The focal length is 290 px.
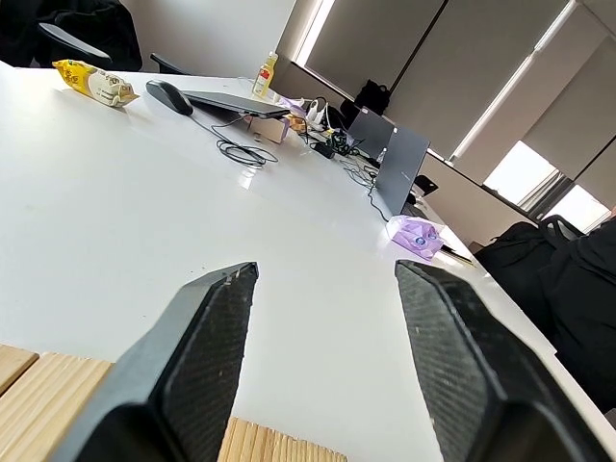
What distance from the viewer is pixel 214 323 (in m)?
0.07

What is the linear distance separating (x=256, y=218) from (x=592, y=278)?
872 mm

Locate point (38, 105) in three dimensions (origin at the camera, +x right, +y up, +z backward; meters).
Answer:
(-0.354, 0.183, -0.365)

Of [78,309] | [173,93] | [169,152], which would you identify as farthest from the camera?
[173,93]

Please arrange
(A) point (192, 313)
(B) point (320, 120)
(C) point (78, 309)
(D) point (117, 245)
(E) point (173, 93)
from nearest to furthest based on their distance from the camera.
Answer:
1. (A) point (192, 313)
2. (C) point (78, 309)
3. (D) point (117, 245)
4. (E) point (173, 93)
5. (B) point (320, 120)

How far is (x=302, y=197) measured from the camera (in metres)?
0.61

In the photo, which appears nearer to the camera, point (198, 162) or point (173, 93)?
point (198, 162)

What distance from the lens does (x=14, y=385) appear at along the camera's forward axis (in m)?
0.14

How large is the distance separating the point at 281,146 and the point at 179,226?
61.5 cm

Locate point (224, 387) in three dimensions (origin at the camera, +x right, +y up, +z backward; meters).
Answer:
(-0.024, -0.034, -0.073)

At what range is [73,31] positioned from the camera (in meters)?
1.03

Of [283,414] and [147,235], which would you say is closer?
[283,414]

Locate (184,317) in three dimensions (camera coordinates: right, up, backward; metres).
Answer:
(-0.030, -0.015, -0.065)

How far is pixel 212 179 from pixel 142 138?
0.12m

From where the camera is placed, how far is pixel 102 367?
0.528 feet

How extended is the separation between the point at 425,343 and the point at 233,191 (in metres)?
0.44

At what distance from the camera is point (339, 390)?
0.26 m

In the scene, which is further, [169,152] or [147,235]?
[169,152]

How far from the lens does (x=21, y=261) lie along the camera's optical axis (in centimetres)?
20.3

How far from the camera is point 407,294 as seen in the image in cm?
9.3

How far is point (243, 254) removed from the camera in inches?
13.67

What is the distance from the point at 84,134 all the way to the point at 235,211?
0.672ft
